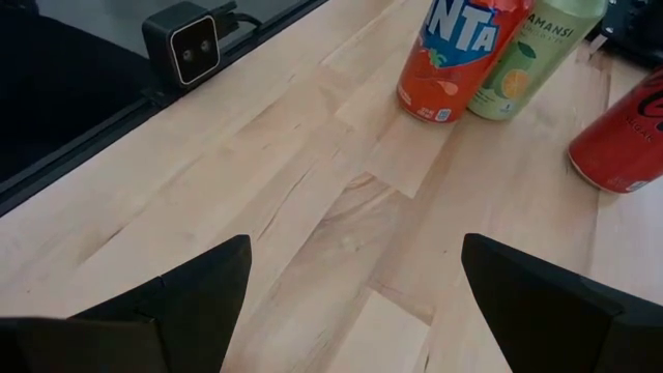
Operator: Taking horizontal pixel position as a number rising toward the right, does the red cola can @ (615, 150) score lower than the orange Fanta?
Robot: no
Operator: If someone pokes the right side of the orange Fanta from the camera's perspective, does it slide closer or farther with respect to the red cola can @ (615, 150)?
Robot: farther
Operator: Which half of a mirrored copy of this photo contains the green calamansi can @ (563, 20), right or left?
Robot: left
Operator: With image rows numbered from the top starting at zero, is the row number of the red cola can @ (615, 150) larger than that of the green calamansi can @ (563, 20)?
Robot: yes
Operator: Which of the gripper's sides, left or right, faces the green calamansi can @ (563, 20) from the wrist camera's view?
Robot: right
